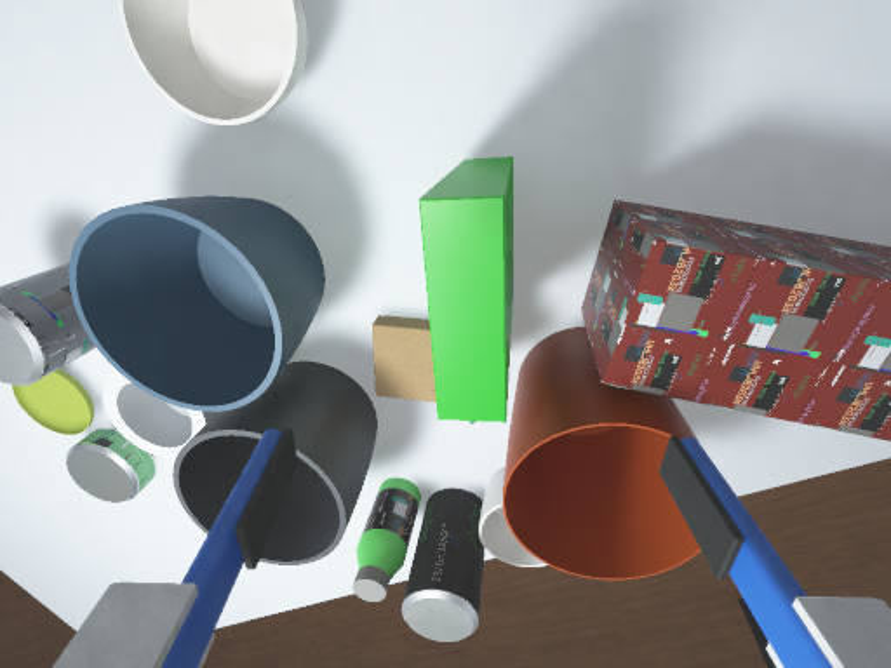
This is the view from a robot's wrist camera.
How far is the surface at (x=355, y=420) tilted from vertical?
5°
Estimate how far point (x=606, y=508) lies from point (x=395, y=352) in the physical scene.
21 cm
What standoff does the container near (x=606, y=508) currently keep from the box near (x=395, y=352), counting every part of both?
7 cm
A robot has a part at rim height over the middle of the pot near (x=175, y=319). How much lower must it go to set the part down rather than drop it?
11 cm
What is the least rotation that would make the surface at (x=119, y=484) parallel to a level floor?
0°
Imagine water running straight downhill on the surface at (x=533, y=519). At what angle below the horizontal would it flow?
88°
